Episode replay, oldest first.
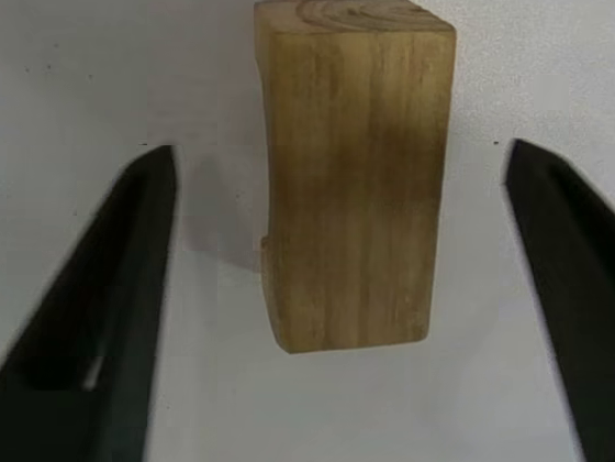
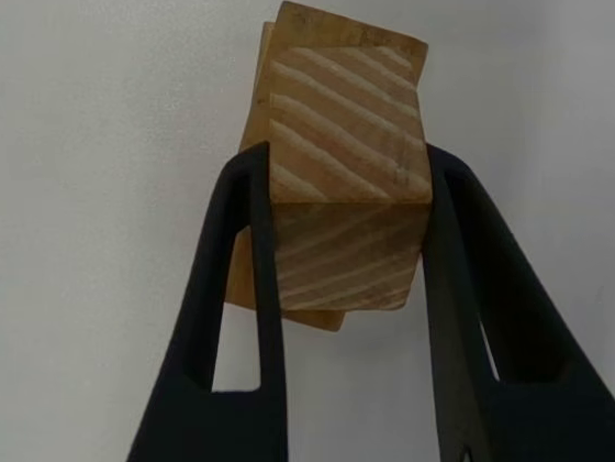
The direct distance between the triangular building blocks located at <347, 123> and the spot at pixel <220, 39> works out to seven centimetres.
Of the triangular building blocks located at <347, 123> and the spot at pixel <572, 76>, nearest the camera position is the triangular building blocks located at <347, 123>.
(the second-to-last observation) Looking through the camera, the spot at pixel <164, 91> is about fourteen centimetres away.
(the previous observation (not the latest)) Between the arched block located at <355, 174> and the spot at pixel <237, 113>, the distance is three centimetres.
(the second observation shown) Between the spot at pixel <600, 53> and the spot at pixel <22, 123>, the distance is fourteen centimetres.
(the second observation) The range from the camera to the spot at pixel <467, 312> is nine centimetres.
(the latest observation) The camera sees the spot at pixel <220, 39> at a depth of seventeen centimetres.
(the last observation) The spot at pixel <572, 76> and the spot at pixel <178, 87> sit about ten centimetres from each other.
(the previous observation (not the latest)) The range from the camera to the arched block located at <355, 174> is twelve centimetres.
